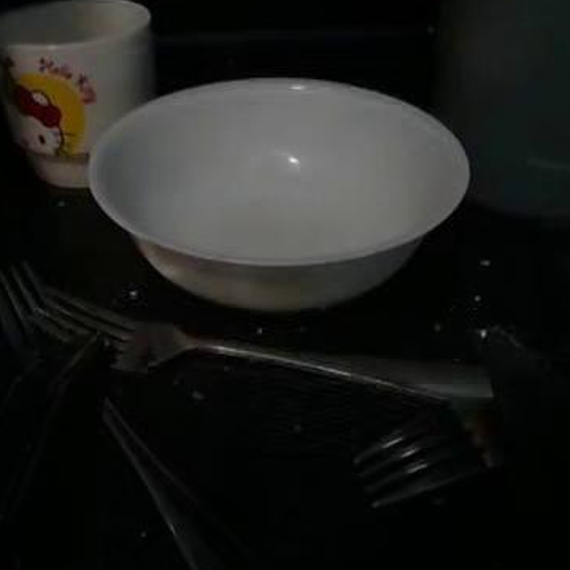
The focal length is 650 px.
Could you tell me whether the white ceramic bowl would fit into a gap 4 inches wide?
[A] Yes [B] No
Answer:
B
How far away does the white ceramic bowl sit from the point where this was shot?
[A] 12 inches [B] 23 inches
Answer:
A
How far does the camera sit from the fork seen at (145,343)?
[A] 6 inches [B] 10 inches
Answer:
B
